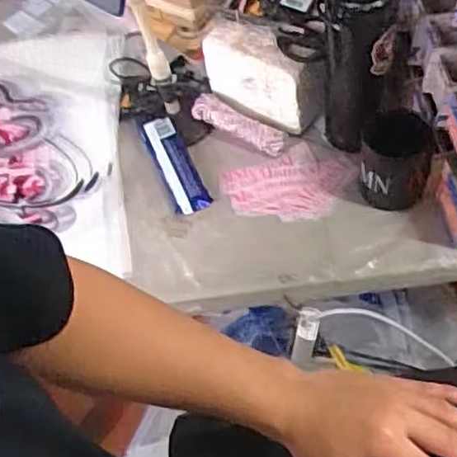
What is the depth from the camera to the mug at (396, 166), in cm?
79.4
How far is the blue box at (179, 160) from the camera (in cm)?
85.0
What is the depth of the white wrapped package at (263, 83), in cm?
85.5
